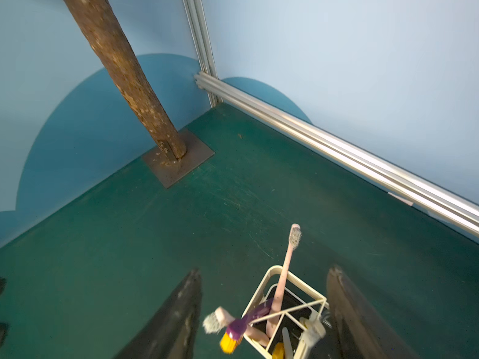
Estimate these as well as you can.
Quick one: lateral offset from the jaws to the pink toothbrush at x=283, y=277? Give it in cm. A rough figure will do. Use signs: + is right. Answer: 3
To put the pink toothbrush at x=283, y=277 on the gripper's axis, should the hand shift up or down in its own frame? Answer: down
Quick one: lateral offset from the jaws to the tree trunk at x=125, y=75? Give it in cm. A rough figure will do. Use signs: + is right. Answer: -24
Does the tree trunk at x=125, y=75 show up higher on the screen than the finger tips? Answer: yes
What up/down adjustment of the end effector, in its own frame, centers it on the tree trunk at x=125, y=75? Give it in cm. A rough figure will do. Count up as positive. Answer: 6
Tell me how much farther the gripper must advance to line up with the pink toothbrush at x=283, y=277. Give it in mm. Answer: 111
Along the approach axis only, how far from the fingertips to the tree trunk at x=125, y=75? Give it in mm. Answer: 316
